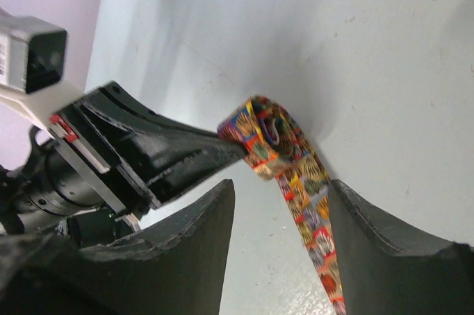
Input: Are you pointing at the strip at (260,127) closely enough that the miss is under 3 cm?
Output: no
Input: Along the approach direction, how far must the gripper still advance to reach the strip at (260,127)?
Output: That'd be 7.9 cm.
